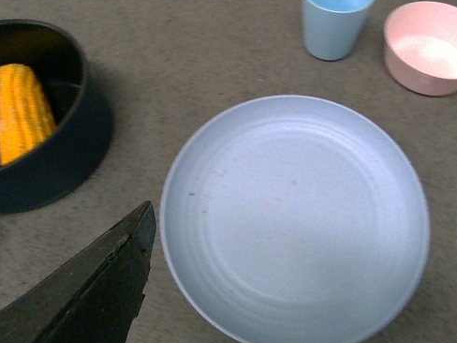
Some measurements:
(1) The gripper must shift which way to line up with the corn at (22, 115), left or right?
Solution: To line up with the corn at (22, 115), the gripper must shift left.
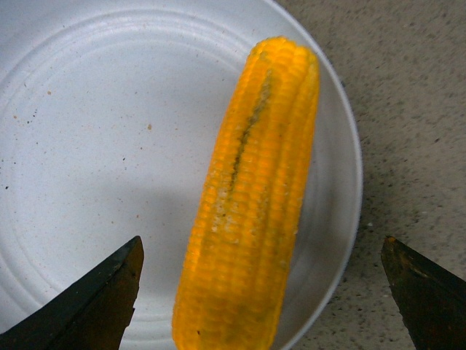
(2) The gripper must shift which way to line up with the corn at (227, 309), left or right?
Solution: To line up with the corn at (227, 309), the gripper must shift left.
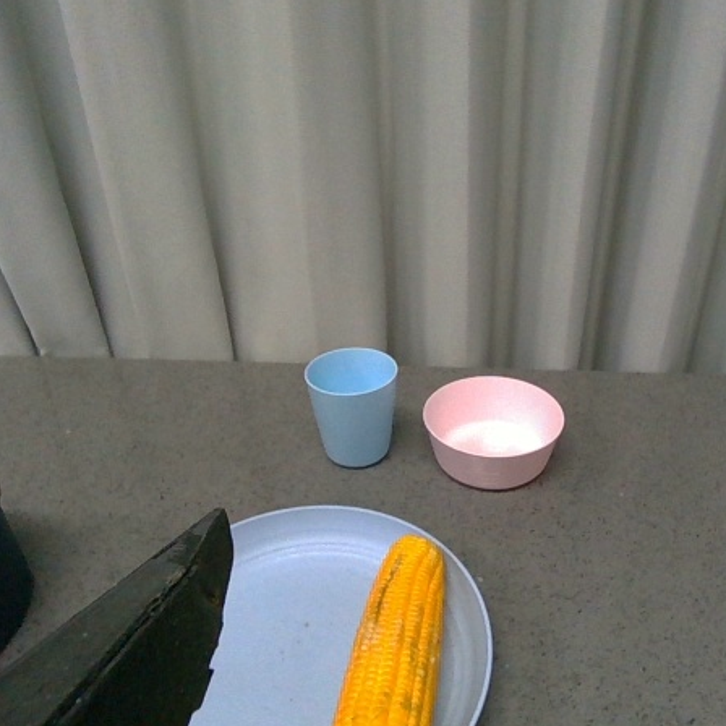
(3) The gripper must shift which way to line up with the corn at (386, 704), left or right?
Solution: To line up with the corn at (386, 704), the gripper must shift left.
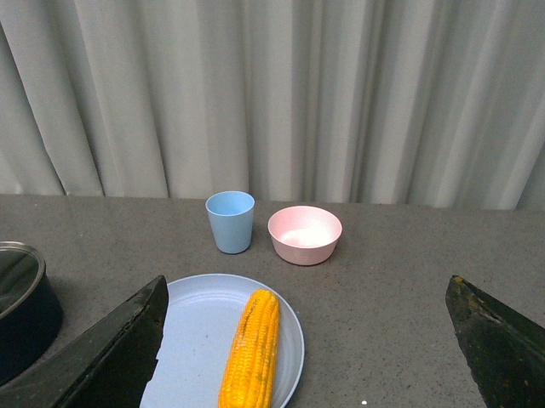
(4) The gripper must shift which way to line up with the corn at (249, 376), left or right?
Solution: To line up with the corn at (249, 376), the gripper must shift left.
